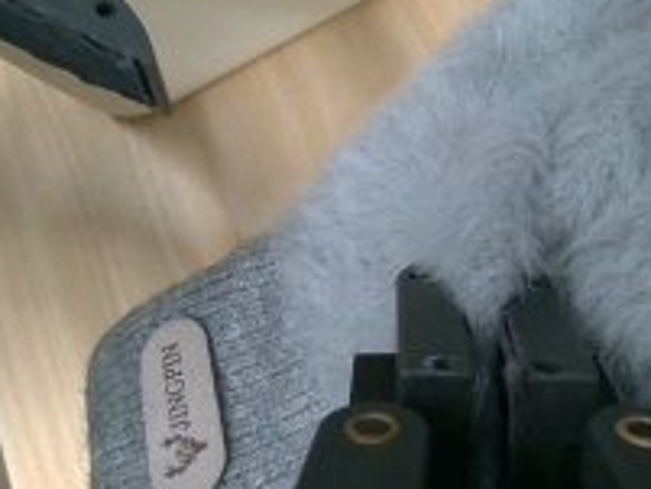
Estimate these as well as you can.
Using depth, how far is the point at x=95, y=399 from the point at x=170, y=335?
roughly 0.035 m
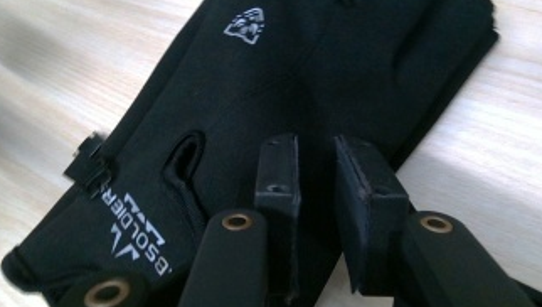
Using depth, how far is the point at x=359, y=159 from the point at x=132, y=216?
roughly 0.067 m
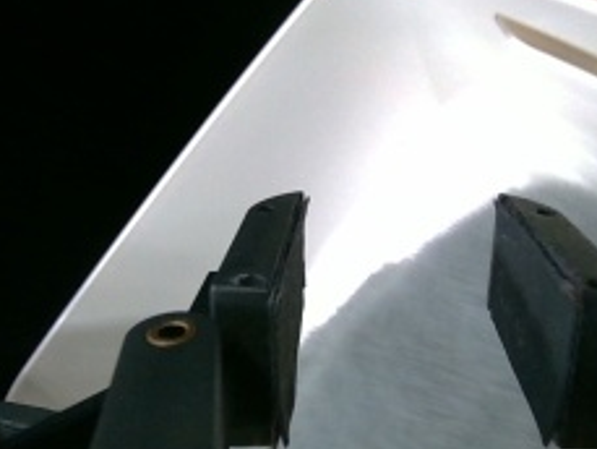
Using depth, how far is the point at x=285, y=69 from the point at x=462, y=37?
roughly 0.071 m
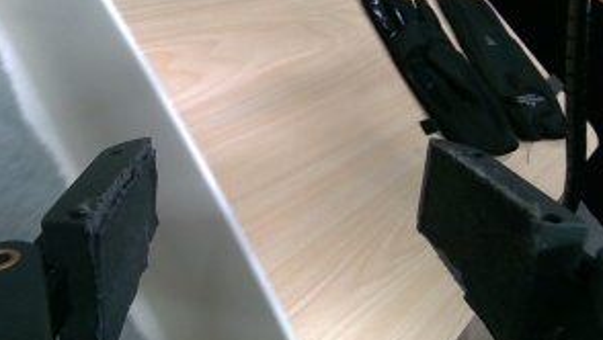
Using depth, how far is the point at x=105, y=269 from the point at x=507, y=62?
roughly 0.518 m
